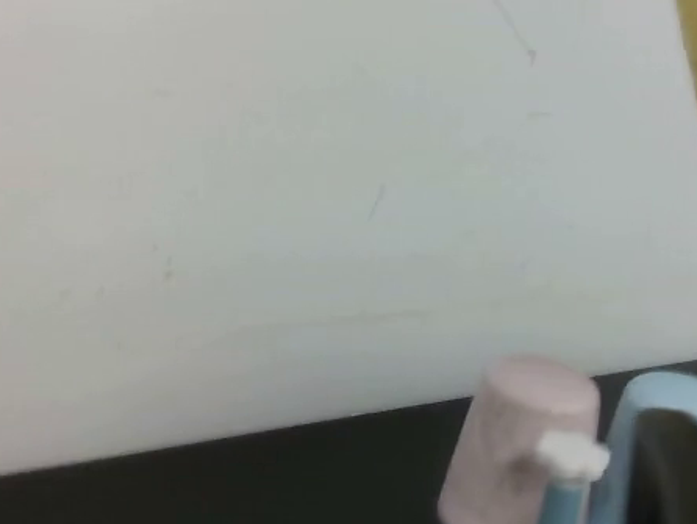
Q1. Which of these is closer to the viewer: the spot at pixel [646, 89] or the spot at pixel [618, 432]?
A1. spot at pixel [618, 432]

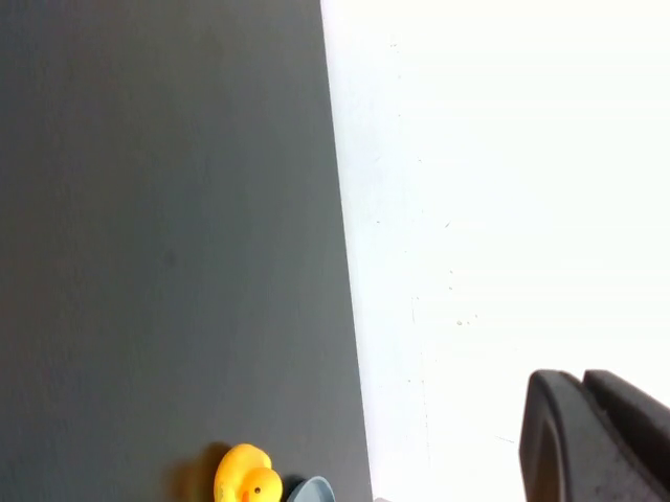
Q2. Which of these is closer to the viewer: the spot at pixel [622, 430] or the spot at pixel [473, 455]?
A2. spot at pixel [622, 430]

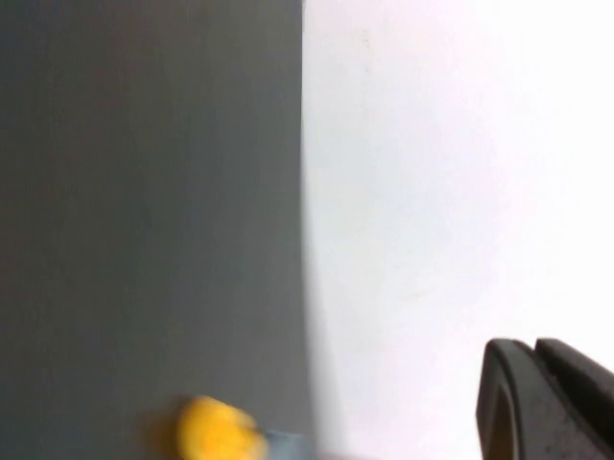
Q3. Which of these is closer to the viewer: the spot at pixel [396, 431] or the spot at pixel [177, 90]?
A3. spot at pixel [177, 90]

